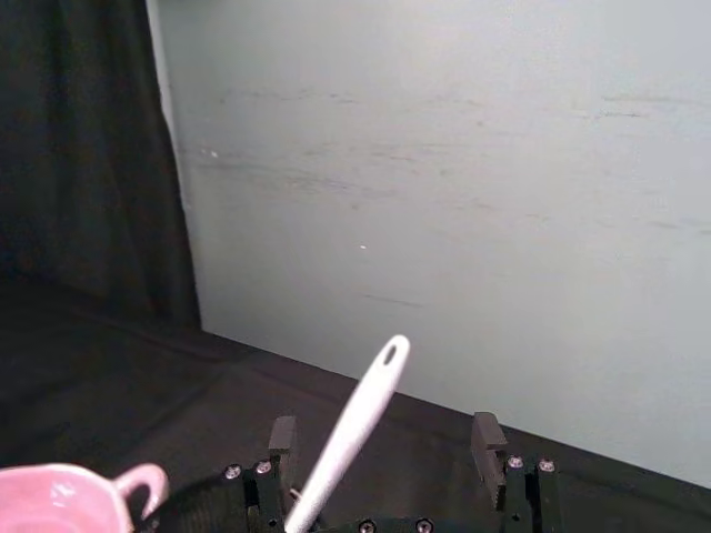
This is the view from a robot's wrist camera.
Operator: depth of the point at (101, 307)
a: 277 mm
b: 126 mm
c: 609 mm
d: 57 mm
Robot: c
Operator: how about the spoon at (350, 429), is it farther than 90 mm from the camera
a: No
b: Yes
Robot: b
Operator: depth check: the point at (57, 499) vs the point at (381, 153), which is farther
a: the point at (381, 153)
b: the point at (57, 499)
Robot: a
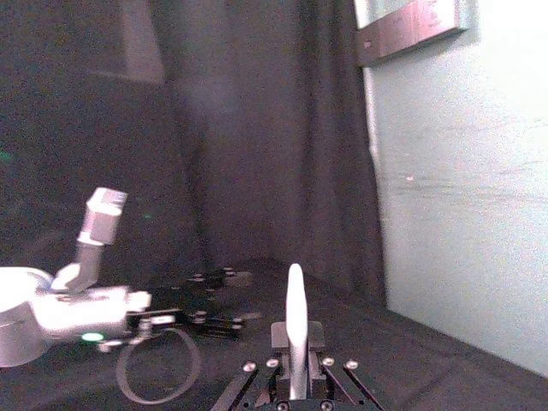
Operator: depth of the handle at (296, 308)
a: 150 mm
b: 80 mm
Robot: a
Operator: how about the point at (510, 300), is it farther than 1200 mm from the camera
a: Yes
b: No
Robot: b
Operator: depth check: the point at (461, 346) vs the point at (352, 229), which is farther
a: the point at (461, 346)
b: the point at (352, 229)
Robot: b
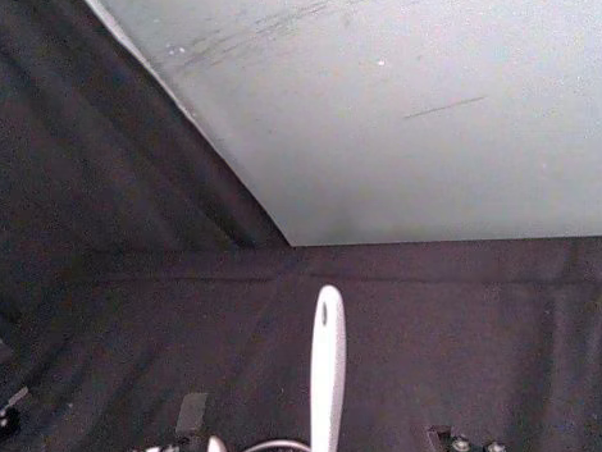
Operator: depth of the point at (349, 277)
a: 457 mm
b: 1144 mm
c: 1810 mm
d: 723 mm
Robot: a
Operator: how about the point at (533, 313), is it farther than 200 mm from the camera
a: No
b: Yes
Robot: b
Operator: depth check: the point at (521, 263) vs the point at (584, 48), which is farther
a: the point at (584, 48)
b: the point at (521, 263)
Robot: a
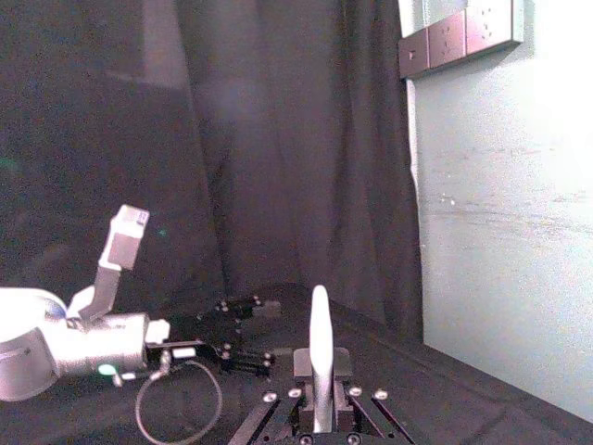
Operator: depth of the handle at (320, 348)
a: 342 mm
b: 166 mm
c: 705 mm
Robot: b
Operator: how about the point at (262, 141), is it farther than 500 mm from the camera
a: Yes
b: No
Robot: a
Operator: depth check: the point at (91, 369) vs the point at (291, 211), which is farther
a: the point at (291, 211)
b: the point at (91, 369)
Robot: a
